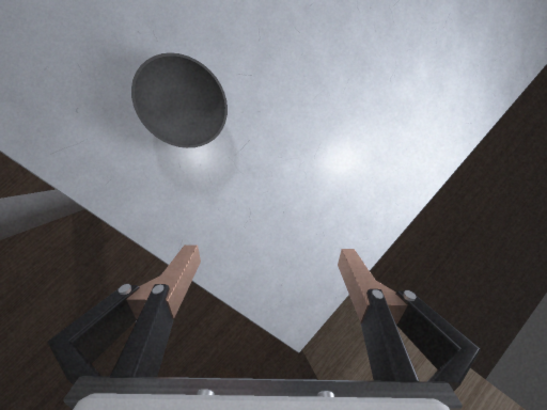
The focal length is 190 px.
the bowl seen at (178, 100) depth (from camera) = 9.6 in
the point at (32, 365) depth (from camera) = 32.2 in
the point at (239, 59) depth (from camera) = 10.4 in
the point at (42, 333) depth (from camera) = 31.8 in
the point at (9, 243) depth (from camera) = 28.4 in
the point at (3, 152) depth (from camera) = 8.0 in
